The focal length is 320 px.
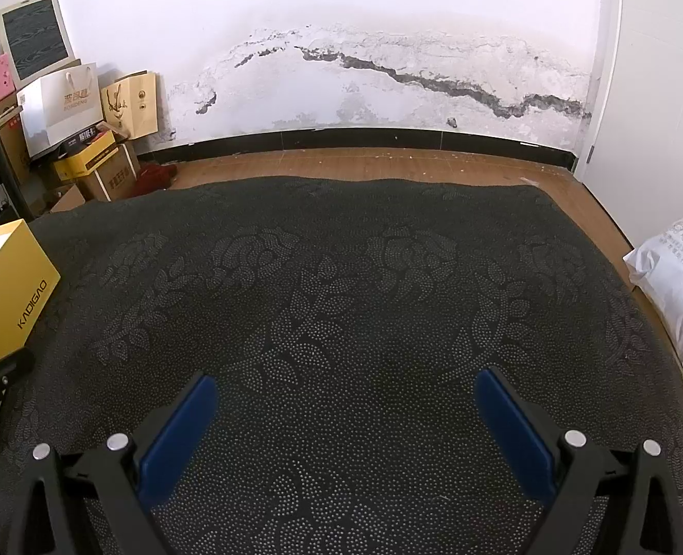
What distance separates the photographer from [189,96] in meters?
1.285

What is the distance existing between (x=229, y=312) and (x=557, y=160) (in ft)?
6.066

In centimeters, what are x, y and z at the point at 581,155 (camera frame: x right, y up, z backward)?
(129.7, 67.8, -125.1)

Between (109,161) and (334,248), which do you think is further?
(109,161)

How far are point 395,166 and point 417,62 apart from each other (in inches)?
20.74

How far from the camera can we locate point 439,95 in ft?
4.147

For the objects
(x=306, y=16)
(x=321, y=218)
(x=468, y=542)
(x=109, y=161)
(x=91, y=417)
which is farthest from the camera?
(x=109, y=161)

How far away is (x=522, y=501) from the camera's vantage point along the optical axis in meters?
0.143

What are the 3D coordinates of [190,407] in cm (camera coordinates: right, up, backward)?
(-4.9, -4.1, -8.6)

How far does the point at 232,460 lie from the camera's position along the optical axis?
0.179 m

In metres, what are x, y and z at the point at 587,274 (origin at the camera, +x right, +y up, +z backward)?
(0.280, 0.006, -0.278)

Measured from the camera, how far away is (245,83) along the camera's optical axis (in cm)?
126.4

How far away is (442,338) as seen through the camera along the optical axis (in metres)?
0.239

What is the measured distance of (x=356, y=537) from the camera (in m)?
0.142

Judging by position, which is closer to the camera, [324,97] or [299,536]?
[299,536]

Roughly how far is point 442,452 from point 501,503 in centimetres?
5.8

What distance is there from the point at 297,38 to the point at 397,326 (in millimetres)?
1426

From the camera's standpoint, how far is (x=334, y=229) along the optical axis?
338 mm

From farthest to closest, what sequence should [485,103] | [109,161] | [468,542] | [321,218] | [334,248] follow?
[485,103] > [109,161] > [321,218] > [334,248] > [468,542]

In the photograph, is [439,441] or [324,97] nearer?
[439,441]

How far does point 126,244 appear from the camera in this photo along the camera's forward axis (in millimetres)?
350

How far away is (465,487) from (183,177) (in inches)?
66.85

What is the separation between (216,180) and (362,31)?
0.966 meters
